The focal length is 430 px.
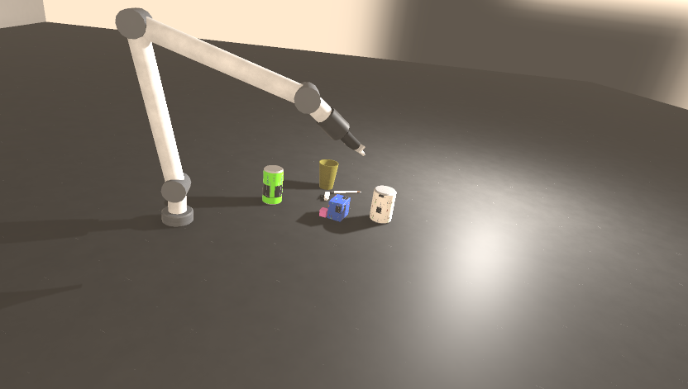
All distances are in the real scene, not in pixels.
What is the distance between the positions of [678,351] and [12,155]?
2123 mm

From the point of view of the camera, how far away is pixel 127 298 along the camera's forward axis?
94.3 cm

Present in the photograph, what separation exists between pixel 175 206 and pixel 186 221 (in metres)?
0.05

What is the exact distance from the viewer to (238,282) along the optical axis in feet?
3.43

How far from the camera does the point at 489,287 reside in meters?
1.16

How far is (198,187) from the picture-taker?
1.49m

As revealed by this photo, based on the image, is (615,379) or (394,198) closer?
(615,379)

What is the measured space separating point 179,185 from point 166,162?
71 mm

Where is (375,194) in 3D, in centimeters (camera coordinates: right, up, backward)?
(10.3, 0.0, -138.8)

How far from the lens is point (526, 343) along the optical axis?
3.200ft

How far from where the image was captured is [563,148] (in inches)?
103.12

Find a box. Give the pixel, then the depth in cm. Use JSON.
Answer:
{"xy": [338, 207], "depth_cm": 137.6}

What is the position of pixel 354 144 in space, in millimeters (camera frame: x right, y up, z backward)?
(29, 139, -1193)

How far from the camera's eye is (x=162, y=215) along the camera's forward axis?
4.046 ft

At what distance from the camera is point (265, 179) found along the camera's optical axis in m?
1.41

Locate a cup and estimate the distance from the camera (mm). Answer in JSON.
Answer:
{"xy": [327, 173], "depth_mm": 1577}

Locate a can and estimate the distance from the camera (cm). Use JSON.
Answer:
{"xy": [272, 184], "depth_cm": 140.7}

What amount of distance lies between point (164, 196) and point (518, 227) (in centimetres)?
117.9

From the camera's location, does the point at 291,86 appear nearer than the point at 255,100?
Yes

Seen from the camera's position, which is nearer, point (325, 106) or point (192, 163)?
point (325, 106)
